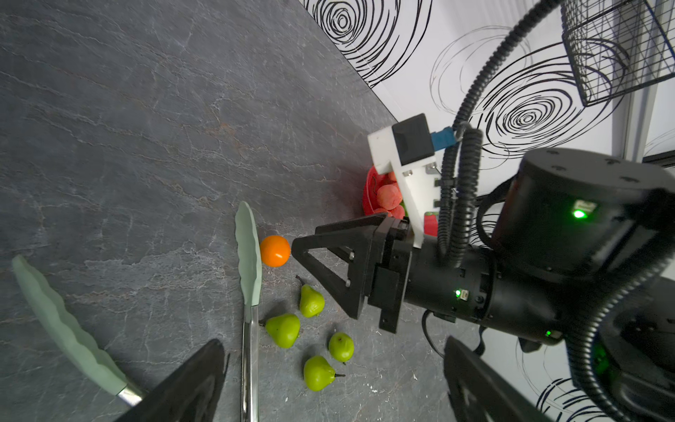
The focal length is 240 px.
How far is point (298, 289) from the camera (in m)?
0.288
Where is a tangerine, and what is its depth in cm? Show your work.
Location: (275, 250)
Edge pixels: (273, 235), (277, 266)
Size in pixels = √((277 − 273)² + (266 − 235)²) = 31 px
Physical size ≈ 3.1 cm
Depth = focal length × physical size ÷ size in pixels = 240 × 3.1 ÷ 31 = 24.0 cm
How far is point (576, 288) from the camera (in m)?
0.142
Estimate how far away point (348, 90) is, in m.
0.458
